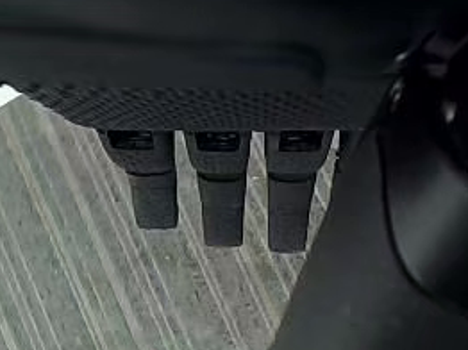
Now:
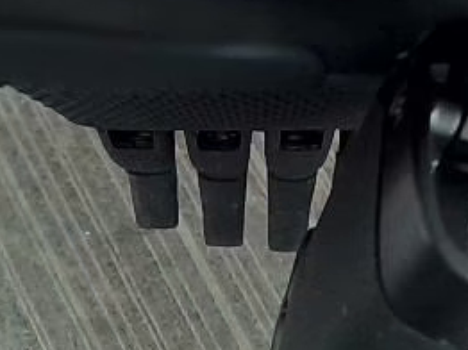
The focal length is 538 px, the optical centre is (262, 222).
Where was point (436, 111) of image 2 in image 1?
moved
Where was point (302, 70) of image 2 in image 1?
on the gripper
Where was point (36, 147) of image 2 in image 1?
hidden
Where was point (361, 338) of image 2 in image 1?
on the gripper
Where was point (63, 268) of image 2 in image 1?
hidden
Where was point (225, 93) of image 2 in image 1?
on the gripper
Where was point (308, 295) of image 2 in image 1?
on the gripper
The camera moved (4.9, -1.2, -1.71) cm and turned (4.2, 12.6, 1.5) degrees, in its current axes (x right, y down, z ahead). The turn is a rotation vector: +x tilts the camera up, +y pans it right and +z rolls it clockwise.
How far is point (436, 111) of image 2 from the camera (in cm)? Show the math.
Same point in image 1: it moved, so can't triangulate
Depth ≈ 5.8 cm
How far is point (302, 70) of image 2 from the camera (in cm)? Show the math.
Same point in image 1: it moves with the camera, so can't triangulate
Depth ≈ 6.4 cm
